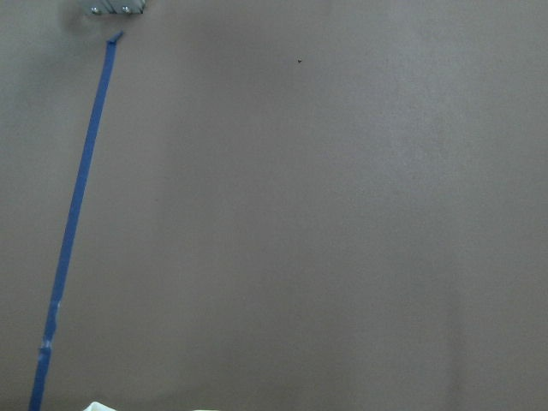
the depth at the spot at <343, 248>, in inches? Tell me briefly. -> Looks like 12.2 inches.
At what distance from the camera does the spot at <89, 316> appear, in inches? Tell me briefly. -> 12.7 inches from the camera.
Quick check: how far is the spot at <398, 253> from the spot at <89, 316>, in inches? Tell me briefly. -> Straight line: 9.9 inches.
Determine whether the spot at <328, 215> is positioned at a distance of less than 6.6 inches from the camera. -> No
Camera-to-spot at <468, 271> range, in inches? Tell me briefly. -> Estimated at 11.5 inches.
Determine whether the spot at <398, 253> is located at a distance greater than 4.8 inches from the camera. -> Yes
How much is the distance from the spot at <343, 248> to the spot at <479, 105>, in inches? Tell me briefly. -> The distance is about 6.4 inches.
